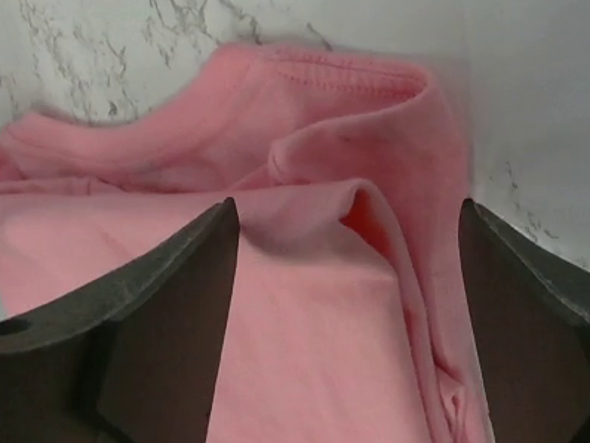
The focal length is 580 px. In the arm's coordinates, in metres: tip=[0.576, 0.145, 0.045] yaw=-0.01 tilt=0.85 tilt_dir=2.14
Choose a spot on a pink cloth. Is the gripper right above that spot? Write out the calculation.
Pink cloth: at (349, 390)
Spot straight below the gripper: (364, 211)
Gap right in the picture: about -0.005 m
Gap up in the picture: about -0.056 m
Picture right, in the arm's axes = (cos(yaw), sin(yaw)) = (cos(-0.01), sin(-0.01)) = (1.000, -0.010)
Picture up, in the arm's axes = (-sin(yaw), cos(yaw)) = (0.010, 1.000)
Move = gap right * picture right + gap up * picture up = -0.005 * (1.000, -0.010) + (-0.056) * (0.010, 1.000) = (-0.006, -0.056) m
Goal = tip + move = (0.576, 0.145) + (-0.006, -0.056) = (0.570, 0.089) m
Length of the move = sqrt((-0.006)^2 + (-0.056)^2) = 0.056 m
Lined up (within 0.02 m)? 0.056 >= 0.02, so no
